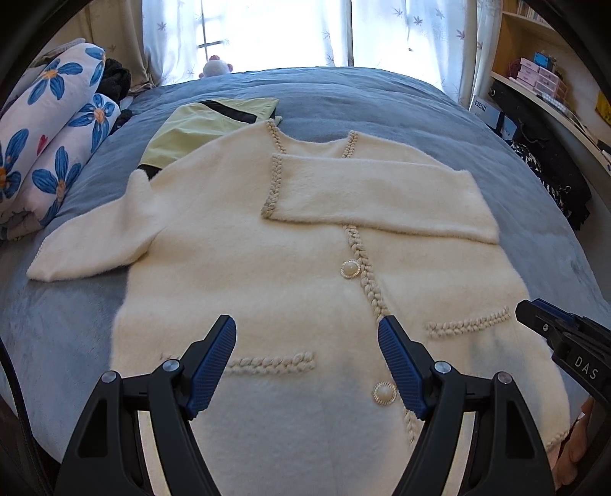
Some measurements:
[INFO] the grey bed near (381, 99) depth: 59.7 cm.
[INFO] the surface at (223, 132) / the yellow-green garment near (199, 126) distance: 6.1 cm.
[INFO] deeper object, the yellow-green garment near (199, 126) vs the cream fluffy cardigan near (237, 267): The yellow-green garment.
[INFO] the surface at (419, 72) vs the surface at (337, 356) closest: The surface at (337, 356).
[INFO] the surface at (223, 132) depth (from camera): 40.9 cm.
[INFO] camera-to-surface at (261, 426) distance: 15.2 cm.
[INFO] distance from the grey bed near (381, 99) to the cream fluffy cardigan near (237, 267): 70.5 cm.
